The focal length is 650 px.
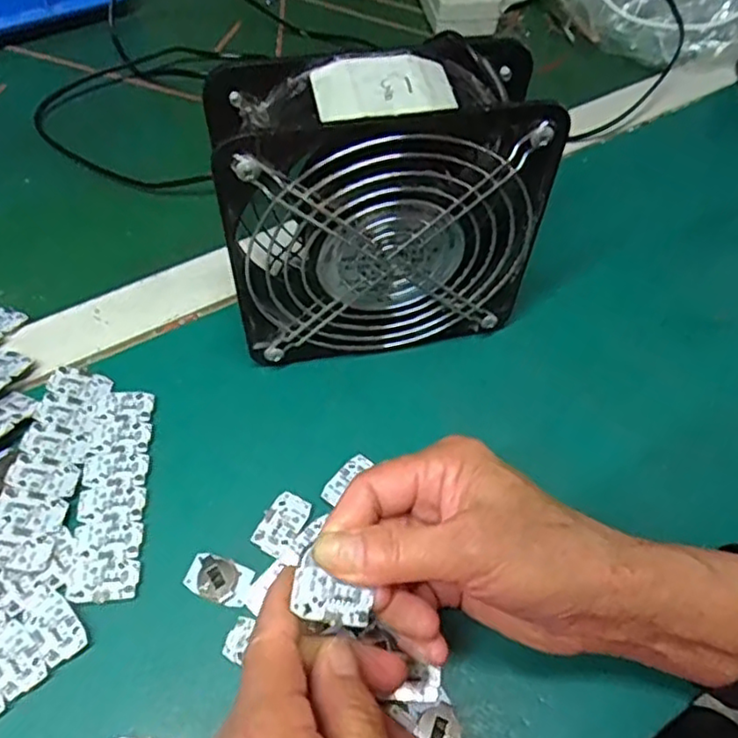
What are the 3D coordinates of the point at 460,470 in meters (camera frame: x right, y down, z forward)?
(0.035, 0.038, 0.246)

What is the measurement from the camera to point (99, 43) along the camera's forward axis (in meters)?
0.544

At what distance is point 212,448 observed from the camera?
1.092 feet

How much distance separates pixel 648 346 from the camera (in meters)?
0.383

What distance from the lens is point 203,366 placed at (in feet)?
1.198

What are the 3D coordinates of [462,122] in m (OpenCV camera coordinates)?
(0.037, -0.097, 0.258)

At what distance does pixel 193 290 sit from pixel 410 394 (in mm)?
146

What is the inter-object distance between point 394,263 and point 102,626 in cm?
20.8

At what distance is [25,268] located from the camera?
16.08 inches

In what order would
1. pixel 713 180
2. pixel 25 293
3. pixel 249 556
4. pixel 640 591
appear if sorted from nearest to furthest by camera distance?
1. pixel 640 591
2. pixel 249 556
3. pixel 25 293
4. pixel 713 180

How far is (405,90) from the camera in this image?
262 millimetres

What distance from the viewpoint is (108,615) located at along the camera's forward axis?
0.923 feet

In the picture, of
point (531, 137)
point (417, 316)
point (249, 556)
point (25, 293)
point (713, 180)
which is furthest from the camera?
point (713, 180)

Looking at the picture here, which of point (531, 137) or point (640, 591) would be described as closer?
point (640, 591)

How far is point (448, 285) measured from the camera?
13.20 inches

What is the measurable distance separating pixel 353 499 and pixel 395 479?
0.059ft

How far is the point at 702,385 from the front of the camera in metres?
0.366

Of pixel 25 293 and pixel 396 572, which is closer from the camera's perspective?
pixel 396 572

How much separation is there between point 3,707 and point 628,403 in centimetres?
32.7

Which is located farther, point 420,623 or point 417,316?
point 417,316

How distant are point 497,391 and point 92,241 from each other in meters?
0.276

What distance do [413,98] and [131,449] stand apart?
0.693 ft

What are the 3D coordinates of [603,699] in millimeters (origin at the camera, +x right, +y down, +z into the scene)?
(98, 138, 273)
